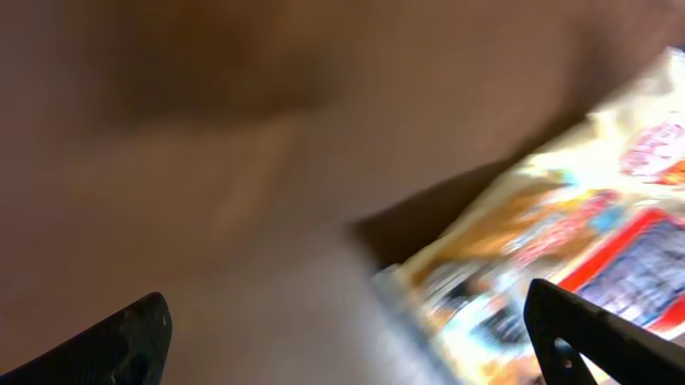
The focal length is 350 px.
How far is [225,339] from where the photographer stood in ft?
0.69

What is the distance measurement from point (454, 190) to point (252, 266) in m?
0.13

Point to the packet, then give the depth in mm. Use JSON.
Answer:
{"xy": [557, 257], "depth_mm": 181}

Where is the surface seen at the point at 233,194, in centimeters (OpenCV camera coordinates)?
(-6.2, 0.2, 20.5)

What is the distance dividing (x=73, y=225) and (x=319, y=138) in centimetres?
15.1

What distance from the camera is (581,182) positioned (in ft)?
0.65

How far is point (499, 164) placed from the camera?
21.7 centimetres

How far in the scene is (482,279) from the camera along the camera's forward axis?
0.590 ft

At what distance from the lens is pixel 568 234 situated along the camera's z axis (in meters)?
0.18

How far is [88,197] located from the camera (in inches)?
7.78

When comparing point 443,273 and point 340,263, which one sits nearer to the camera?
point 443,273

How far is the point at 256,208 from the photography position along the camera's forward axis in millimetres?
207

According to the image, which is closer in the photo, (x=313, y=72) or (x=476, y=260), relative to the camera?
(x=476, y=260)

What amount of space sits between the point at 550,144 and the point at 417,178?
0.285 feet

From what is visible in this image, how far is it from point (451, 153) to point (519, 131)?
0.153 ft

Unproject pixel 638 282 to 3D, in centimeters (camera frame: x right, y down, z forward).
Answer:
(15.3, 4.7, 17.5)

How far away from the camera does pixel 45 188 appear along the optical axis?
0.20 m
